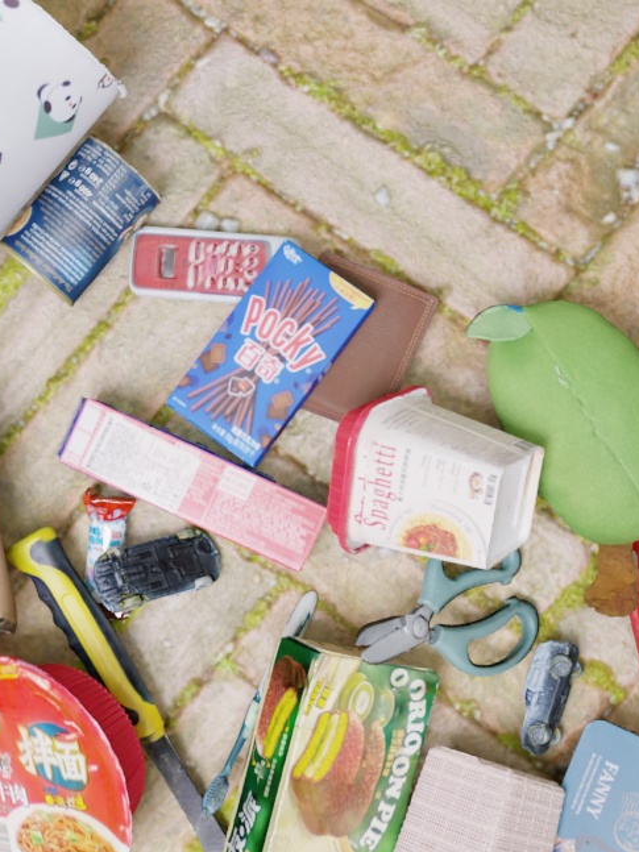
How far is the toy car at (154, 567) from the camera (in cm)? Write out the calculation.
Endpoints: (92, 592), (217, 547)
Physical span ~ 10.2 cm
Span in pixels = sqrt((217 - 92)**2 + (592 - 547)**2) = 133 px
Focal length ~ 1210 px
Depth = focal length * physical span / span in pixels = 1210 * 10.2 / 133 = 92.8 cm
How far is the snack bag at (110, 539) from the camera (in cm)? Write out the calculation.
Endpoints: (116, 495), (112, 618)
Physical span ~ 9.7 cm
Span in pixels = sqrt((116 - 112)**2 + (618 - 495)**2) = 123 px
Depth = focal length * physical span / span in pixels = 1210 * 9.7 / 123 = 95.4 cm
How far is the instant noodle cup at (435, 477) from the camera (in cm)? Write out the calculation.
Endpoints: (330, 477), (539, 477)
Physical span ~ 15.1 cm
Span in pixels = 539 - 330 = 209 px
Depth = focal length * physical span / span in pixels = 1210 * 15.1 / 209 = 87.4 cm
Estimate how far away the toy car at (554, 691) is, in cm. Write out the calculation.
Endpoints: (565, 641), (532, 755)
Physical span ~ 9.1 cm
Span in pixels = sqrt((565 - 532)**2 + (755 - 641)**2) = 119 px
Depth = focal length * physical span / span in pixels = 1210 * 9.1 / 119 = 92.5 cm
